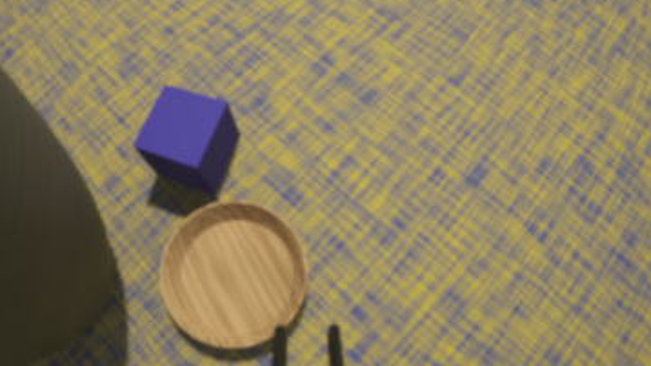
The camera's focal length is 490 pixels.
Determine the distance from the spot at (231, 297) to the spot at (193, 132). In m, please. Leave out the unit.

0.059

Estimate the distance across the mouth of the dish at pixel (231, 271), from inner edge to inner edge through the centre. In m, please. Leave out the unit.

0.050

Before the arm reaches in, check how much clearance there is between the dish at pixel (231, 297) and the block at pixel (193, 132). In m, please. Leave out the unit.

0.007

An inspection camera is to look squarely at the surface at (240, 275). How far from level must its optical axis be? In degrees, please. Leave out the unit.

90

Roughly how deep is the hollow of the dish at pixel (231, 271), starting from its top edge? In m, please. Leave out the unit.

0.007

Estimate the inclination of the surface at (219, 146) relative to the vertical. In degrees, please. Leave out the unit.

0

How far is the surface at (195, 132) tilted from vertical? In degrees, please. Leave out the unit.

90

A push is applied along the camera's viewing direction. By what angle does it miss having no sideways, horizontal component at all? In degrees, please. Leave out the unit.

21

